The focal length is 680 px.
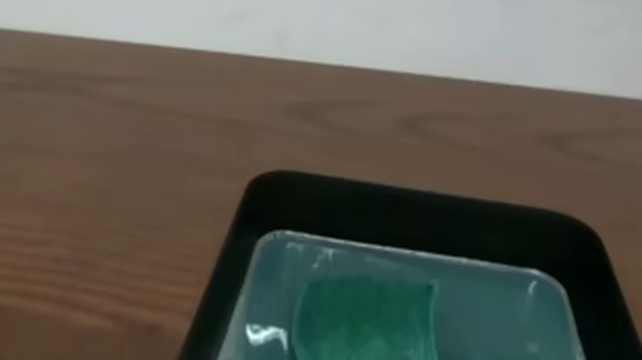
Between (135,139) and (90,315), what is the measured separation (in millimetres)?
172

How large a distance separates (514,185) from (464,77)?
0.169 meters

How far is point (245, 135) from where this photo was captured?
48.9 cm

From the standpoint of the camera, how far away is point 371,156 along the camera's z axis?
482 millimetres

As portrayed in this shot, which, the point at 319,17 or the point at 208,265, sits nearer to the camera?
the point at 208,265

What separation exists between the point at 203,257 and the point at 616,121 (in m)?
0.381

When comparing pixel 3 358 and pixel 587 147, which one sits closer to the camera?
pixel 3 358

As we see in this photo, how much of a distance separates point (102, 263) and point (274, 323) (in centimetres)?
10.2

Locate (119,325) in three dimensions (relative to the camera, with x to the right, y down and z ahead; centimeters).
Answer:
(-9.7, 7.0, 32.0)

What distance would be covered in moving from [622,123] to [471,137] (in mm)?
144

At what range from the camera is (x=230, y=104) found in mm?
527

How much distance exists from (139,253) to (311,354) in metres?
0.129

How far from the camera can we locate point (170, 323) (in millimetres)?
326

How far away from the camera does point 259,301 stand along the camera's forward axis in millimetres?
338

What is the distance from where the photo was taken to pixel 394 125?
0.525 metres

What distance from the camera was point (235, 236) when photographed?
344 millimetres

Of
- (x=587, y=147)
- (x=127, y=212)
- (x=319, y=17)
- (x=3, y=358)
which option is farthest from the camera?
(x=319, y=17)

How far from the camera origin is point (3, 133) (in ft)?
1.499

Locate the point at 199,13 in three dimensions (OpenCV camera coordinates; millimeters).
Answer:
(-108, -148, 587)

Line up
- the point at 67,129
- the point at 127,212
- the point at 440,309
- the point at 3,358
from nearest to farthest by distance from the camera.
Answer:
the point at 3,358, the point at 440,309, the point at 127,212, the point at 67,129

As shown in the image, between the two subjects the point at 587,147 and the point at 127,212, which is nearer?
the point at 127,212

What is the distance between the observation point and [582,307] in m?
0.350

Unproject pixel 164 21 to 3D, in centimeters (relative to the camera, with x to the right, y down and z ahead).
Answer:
(-14.1, -14.2, 59.3)
